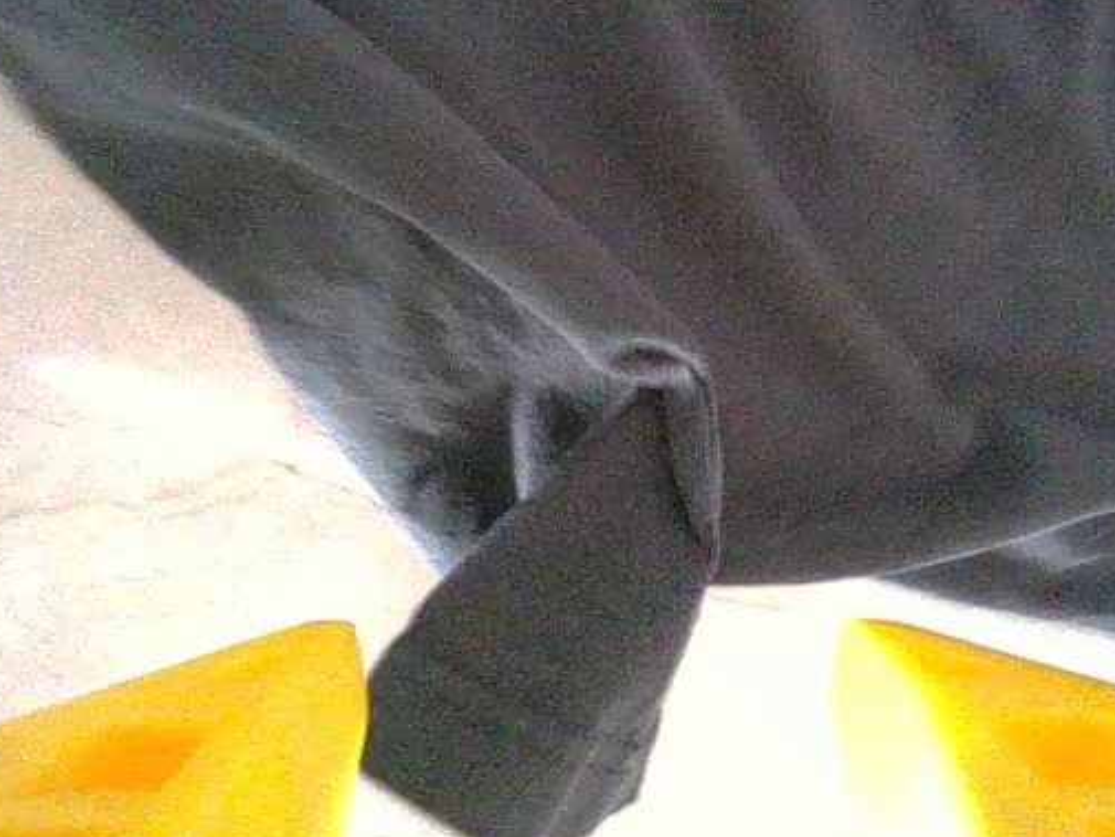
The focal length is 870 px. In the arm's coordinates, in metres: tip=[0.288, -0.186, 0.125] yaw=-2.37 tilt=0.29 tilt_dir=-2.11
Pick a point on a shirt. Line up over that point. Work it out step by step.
Shirt: pixel (780, 138)
Spot straight below the gripper: (462, 340)
Gap right in the image ≈ 0.076 m
Gap up in the image ≈ 0.035 m
Image right, in the arm's axes = (cos(yaw), sin(yaw)) = (cos(-2.37), sin(-2.37)) = (-0.717, -0.697)
Image up, in the arm's axes = (-sin(yaw), cos(yaw)) = (0.697, -0.717)
Move = gap right × image right + gap up × image up = 0.076 × (-0.717, -0.697) + 0.035 × (0.697, -0.717) = (-0.030, -0.078) m
Goal = tip + move = (0.288, -0.186) + (-0.030, -0.078) = (0.258, -0.264) m
Distance to move = √((-0.030)² + (-0.078)²) = 0.084 m
Lined up before moving (within 0.02 m)? 0.084 ≥ 0.02, so no
